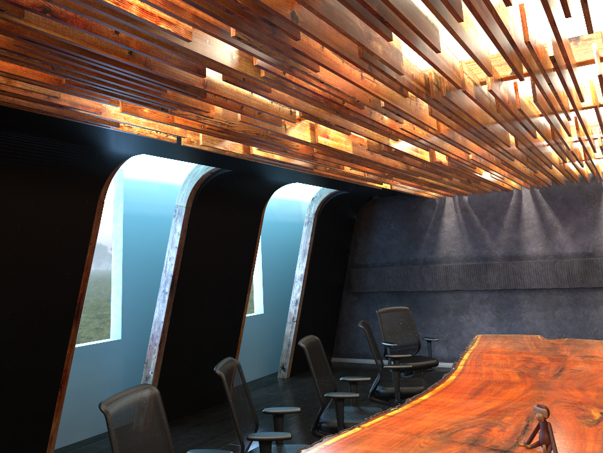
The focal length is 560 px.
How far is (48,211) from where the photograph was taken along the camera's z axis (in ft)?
17.7

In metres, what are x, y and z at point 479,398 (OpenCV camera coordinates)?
(1.37, 1.30, 4.61)

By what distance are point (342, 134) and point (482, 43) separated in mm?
2308

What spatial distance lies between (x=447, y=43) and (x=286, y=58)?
2.10 meters

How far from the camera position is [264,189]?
8.09 m

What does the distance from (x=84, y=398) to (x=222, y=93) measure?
513 centimetres

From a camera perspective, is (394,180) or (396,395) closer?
(396,395)

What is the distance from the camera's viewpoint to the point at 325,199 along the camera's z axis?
32.5ft

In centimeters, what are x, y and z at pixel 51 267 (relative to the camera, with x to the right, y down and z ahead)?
(-242, 39, 556)

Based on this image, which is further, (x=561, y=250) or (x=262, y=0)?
(x=561, y=250)

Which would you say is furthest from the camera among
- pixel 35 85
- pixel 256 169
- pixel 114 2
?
pixel 256 169

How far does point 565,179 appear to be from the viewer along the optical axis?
9414mm

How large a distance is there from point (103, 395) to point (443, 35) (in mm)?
5885

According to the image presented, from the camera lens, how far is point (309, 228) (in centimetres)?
994

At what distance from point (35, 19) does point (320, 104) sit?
1919 millimetres

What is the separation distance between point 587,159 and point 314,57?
5.51 metres

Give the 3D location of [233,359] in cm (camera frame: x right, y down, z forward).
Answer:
(-52, 101, 455)

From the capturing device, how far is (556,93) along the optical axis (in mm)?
3692

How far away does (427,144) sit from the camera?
17.3 ft

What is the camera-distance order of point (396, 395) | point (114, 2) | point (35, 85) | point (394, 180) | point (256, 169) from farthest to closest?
point (394, 180), point (256, 169), point (396, 395), point (35, 85), point (114, 2)

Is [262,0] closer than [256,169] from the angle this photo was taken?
Yes

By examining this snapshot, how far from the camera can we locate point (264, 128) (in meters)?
4.25

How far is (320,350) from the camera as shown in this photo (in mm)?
5670
